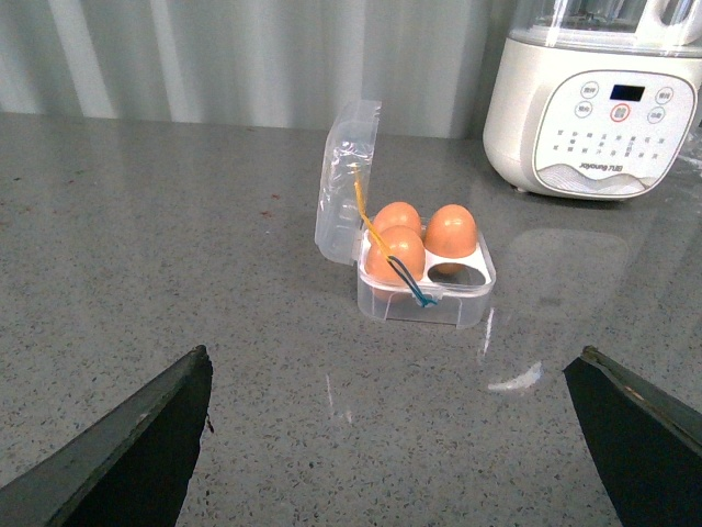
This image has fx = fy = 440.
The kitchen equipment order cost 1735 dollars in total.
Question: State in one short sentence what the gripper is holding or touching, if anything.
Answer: The gripper isn't holding or touching anything.

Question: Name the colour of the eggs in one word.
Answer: Orange

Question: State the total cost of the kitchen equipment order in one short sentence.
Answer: The kitchen equipment order cost 1735 dollars.

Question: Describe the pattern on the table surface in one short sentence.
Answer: The table surface is covered in fine speckles.

Question: How far must I push the gripper forward so the fingertips line up with the box at (427, 309) in centimetres? Roughly is fine. Leave out the unit.
Answer: 18

